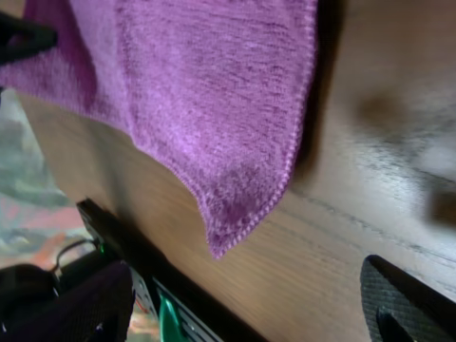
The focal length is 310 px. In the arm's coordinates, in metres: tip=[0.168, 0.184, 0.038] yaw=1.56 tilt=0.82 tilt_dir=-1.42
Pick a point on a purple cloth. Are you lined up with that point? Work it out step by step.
Purple cloth: at (186, 70)
Going straight down, the gripper lands at: (333, 209)
Offset right in the picture ≈ -0.097 m
Offset up in the picture ≈ 0.038 m
Picture right, in the arm's axes = (cos(yaw), sin(yaw)) = (cos(1.56), sin(1.56)) = (0.011, 1.000)
Picture up, in the arm's axes = (-sin(yaw), cos(yaw)) = (-1.000, 0.011)
Move = offset right × picture right + offset up × picture up = -0.097 × (0.011, 1.000) + 0.038 × (-1.000, 0.011) = (-0.039, -0.097) m
Goal = tip + move = (0.168, 0.184) + (-0.039, -0.097) = (0.129, 0.087) m
Length of the move = √((-0.039)² + (-0.097)²) = 0.105 m
Lined up (within 0.02 m)? 0.105 ≥ 0.02, so no
